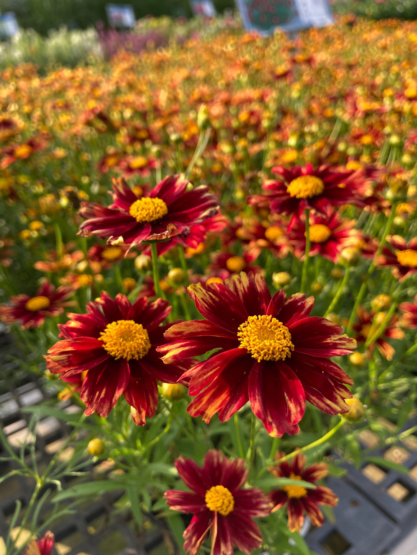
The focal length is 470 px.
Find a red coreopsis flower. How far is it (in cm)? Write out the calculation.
Position in the image: (259, 353)
Opposite edges: (178, 323), (351, 395)
Size in pixels = √((351 − 178)² + (395 − 323)²) = 187 px
Actual size ≈ 4.5 cm
Depth = focal length × actual size ÷ size in pixels = 470 × 4.5 ÷ 187 = 11.3 cm
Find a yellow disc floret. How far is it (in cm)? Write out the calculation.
Position in the image: (265, 338)
Opposite edges: (239, 326), (293, 350)
Size in pixels = √((293 − 239)² + (350 − 326)²) = 59 px
Actual size ≈ 1.4 cm
Depth = focal length × actual size ÷ size in pixels = 470 × 1.4 ÷ 59 = 11.2 cm
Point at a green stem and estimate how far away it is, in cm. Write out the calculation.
Position in the image: (306, 251)
Opposite edges: (303, 292), (307, 208)
Size in pixels = √((307 − 303)² + (292 − 208)²) = 84 px
Actual size ≈ 3.1 cm
Depth = focal length × actual size ÷ size in pixels = 470 × 3.1 ÷ 84 = 17.3 cm
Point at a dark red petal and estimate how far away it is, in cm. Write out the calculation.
Position in the image: (269, 399)
Opposite edges: (258, 362), (281, 435)
Size in pixels = √((281 − 258)² + (435 − 362)²) = 77 px
Actual size ≈ 1.8 cm
Depth = focal length × actual size ÷ size in pixels = 470 × 1.8 ÷ 77 = 11.0 cm
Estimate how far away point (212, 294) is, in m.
0.115
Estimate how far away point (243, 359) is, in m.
0.115
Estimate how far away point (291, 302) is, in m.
0.120
